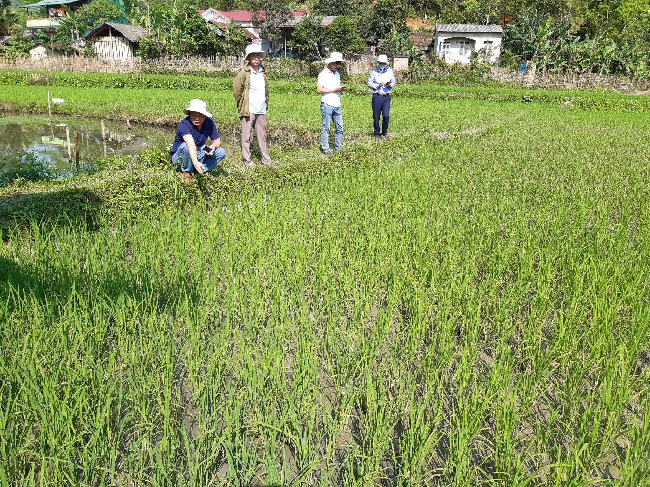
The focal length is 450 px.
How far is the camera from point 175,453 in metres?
1.44

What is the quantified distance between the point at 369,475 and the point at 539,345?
1.03 meters

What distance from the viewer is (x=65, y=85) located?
57.3ft

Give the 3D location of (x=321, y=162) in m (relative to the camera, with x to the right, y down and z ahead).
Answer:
(-0.05, -1.02, 5.61)

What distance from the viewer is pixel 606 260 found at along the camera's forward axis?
8.71 ft

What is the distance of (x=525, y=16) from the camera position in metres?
27.1

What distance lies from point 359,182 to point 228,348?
283 cm

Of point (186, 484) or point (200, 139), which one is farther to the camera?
point (200, 139)

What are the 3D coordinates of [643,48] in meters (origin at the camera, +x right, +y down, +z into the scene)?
(19.27, -11.78, 27.05)

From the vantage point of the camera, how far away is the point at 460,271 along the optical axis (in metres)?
2.64

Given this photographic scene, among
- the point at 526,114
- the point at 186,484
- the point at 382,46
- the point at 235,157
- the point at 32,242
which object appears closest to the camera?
the point at 186,484

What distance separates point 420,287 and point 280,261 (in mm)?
830

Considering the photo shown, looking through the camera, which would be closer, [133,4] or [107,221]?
[107,221]

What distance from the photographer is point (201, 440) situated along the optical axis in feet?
4.49

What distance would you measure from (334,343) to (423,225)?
169 cm

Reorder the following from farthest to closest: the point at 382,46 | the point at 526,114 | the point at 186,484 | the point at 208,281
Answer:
1. the point at 382,46
2. the point at 526,114
3. the point at 208,281
4. the point at 186,484

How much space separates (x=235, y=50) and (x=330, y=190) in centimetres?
2336

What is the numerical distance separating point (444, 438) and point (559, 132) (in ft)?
30.7

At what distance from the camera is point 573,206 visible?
3959mm

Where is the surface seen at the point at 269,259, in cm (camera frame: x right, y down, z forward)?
(-34, 10, 274)

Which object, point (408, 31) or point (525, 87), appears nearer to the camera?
point (525, 87)

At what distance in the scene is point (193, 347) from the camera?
176cm

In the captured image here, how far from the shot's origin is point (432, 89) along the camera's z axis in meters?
20.3
